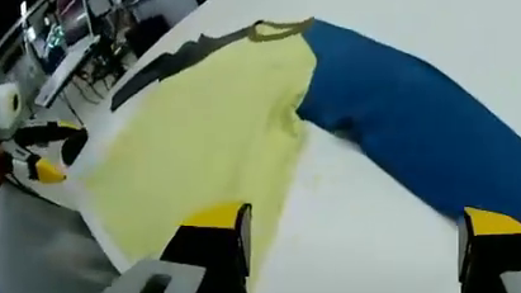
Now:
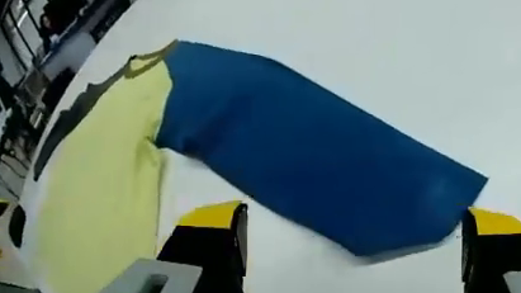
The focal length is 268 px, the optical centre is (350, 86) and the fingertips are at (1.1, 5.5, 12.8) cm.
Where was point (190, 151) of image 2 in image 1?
[342, 131]
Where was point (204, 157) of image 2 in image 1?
[357, 140]
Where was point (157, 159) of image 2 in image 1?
[298, 130]
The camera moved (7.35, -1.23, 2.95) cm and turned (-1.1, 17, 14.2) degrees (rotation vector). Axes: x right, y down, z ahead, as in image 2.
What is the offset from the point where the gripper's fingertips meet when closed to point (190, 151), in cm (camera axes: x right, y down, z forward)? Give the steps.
Same point in image 1: (342, 131)
Lens distortion: too large to triangulate
Estimated depth ≈ 21.3 cm
Right of the camera ≈ -14.9 cm
Down from the camera ≈ 6.1 cm
Offset = (right, down, depth) - fingertips = (-14.9, 6.1, 21.3) - (1.1, 5.5, 12.8) = (-16.0, 0.6, 8.5) cm
Would closing now pinch that exact spot? no
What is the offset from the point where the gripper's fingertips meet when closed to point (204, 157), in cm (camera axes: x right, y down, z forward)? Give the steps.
Same point in image 1: (357, 140)
Lens distortion: too large to triangulate
Estimated depth ≈ 20.5 cm
Right of the camera ≈ -12.8 cm
Down from the camera ≈ 6.3 cm
Offset = (right, down, depth) - fingertips = (-12.8, 6.3, 20.5) - (1.1, 5.5, 12.8) = (-13.9, 0.8, 7.7) cm
Would closing now pinch that exact spot? no
